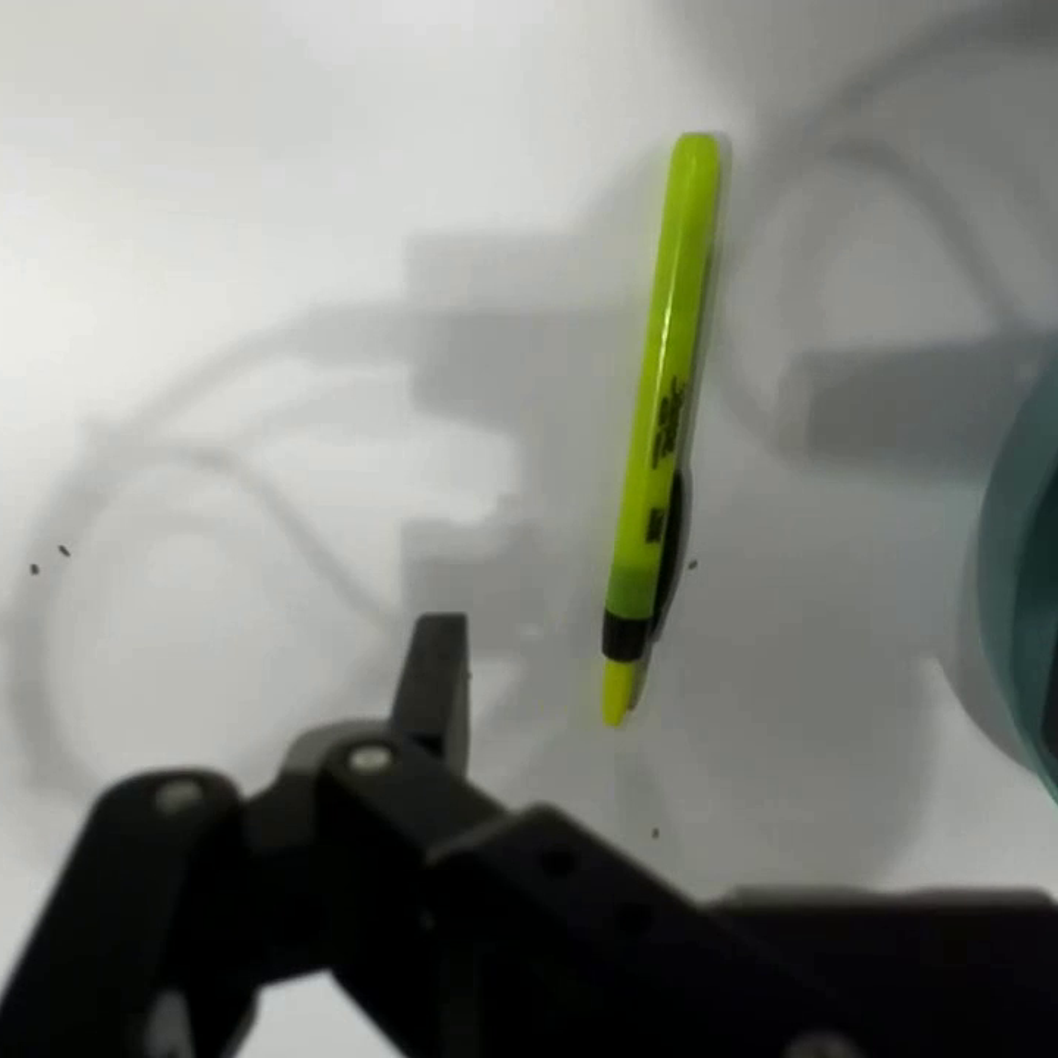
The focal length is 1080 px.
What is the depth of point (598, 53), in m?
0.252
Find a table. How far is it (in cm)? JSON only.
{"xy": [87, 296], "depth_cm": 26.7}
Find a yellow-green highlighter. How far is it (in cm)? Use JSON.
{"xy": [663, 381], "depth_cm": 26.4}
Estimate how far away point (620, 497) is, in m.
0.285
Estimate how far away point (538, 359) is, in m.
0.274
